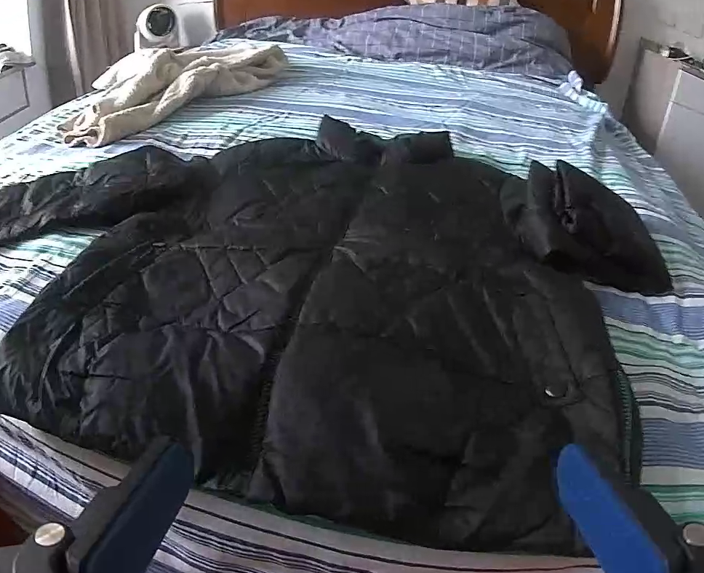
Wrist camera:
Answer this for the image: the point at (270, 204) closer to the camera than the point at (565, 298)? Write 1 for yes and 0 for no.
0

does the point at (514, 96) sit further than 60 cm away from the lens
Write 1 for yes and 0 for no.
1

Is the separation between the point at (688, 78) and the camera under 60 cm? Write 1 for yes and 0 for no.
0

what depth is the point at (134, 83) at
In cm, please.
About 84.0 cm

